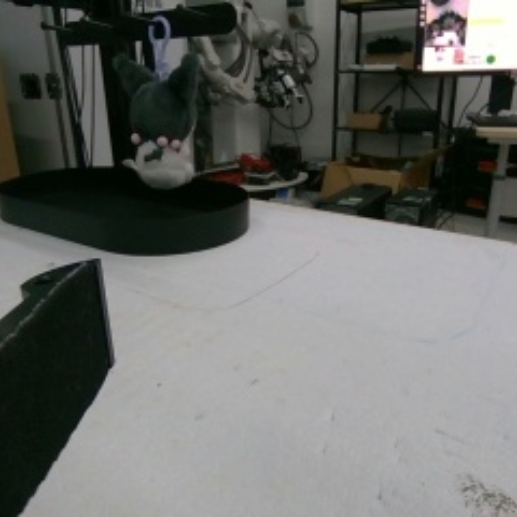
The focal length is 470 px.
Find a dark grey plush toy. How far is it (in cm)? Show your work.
Pixel: (162, 100)
Opposite edges: (156, 76), (156, 186)
Span in pixels = 186 - 76 = 110 px
Real span ≈ 10.7 cm
Distance = focal length * real span / span in pixels = 470 * 10.7 / 110 = 45.7 cm
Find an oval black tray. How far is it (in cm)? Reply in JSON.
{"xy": [149, 220], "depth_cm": 37.6}
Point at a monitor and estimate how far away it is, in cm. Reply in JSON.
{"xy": [483, 37], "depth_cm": 153.1}
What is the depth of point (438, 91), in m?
2.842
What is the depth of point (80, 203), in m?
0.541
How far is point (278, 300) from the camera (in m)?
0.307
